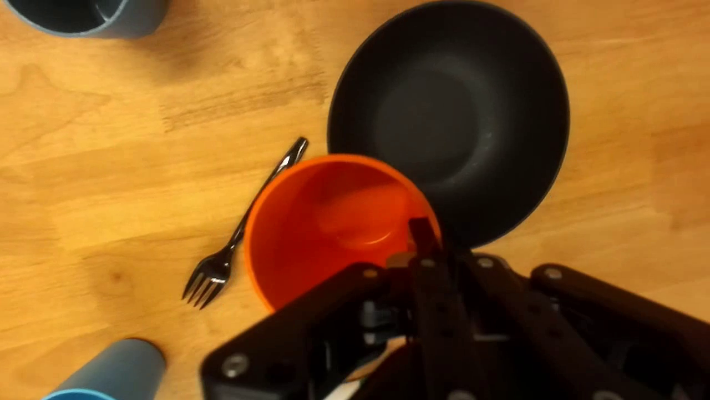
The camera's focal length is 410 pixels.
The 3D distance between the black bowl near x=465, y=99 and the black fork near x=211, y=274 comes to 25.7 centimeters.
